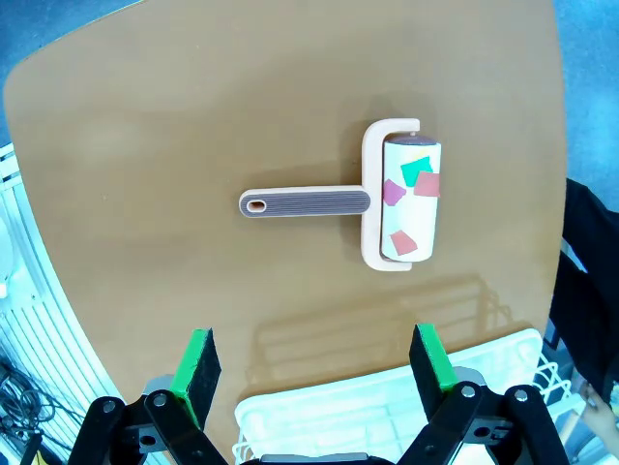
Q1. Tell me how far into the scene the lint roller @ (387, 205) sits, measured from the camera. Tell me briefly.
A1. Somewhere near 29 cm.

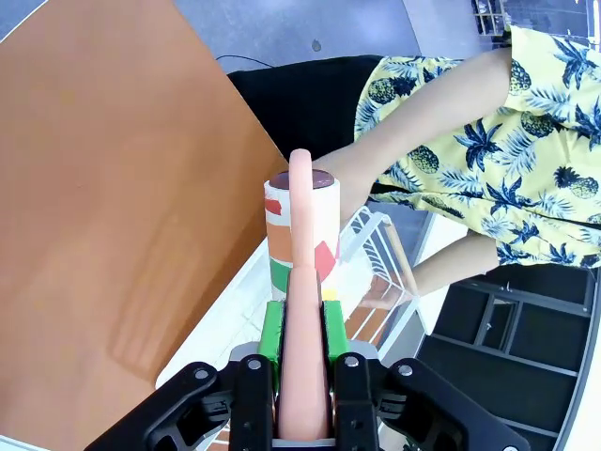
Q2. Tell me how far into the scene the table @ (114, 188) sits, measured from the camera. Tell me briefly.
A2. Somewhere near 36 cm.

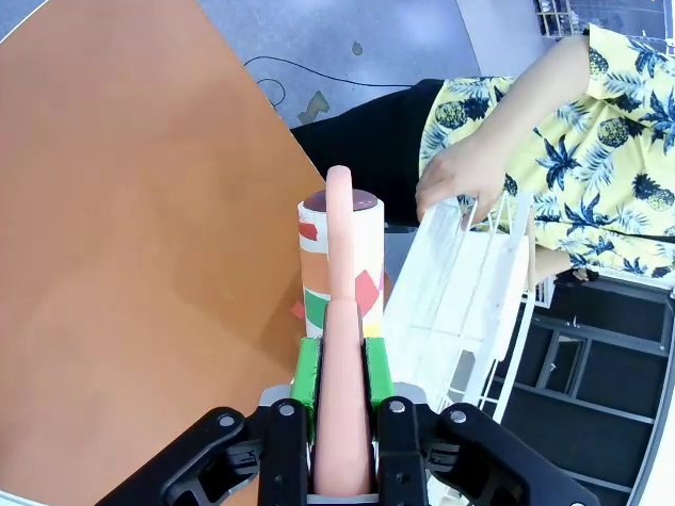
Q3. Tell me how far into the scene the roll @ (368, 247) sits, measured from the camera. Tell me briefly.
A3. Somewhere near 18 cm.

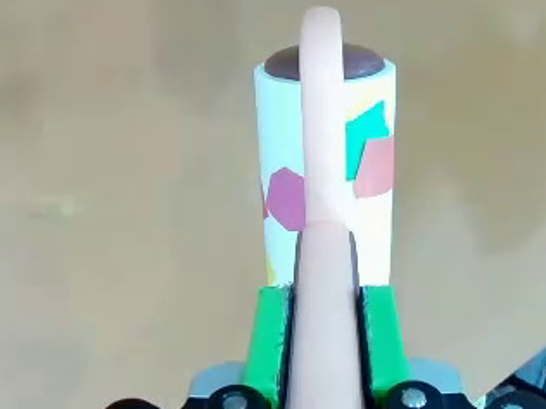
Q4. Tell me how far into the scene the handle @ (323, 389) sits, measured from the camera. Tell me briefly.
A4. Somewhere near 12 cm.

